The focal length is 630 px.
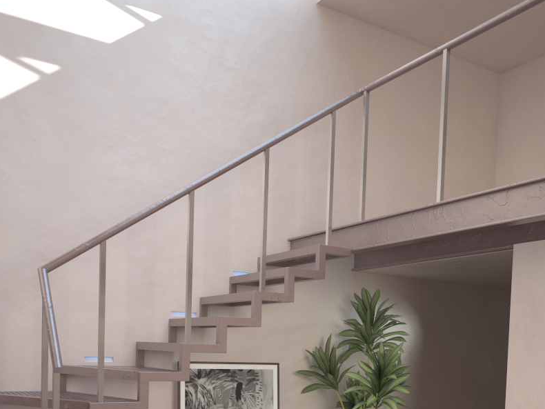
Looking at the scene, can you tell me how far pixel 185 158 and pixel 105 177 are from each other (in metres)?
0.65

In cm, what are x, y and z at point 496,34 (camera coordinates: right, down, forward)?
(207, -152, 636)

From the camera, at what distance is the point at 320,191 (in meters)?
5.74

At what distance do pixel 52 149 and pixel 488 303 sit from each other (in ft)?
14.9

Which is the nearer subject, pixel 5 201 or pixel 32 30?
pixel 5 201

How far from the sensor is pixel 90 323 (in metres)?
4.52

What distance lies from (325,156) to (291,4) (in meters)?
1.24

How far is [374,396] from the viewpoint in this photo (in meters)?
4.72

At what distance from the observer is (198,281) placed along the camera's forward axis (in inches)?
197

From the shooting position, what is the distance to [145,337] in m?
4.70

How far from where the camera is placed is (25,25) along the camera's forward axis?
15.5 feet

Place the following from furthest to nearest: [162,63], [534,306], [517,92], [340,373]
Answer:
[517,92] → [340,373] → [162,63] → [534,306]

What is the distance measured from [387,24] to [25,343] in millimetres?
4232

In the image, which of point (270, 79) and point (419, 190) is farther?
point (419, 190)

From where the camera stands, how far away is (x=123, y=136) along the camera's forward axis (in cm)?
493

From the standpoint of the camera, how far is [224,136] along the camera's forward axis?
17.5 feet

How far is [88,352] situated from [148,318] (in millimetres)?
518

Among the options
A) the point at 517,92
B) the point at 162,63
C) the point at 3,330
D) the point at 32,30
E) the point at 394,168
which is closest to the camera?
the point at 3,330

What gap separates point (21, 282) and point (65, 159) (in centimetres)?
92

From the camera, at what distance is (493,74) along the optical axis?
7101 millimetres

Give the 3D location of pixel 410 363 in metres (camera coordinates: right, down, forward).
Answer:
(1.36, 1.52, 5.96)

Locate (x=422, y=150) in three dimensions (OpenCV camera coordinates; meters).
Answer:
(1.47, -0.51, 6.43)

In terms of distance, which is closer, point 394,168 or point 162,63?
point 162,63
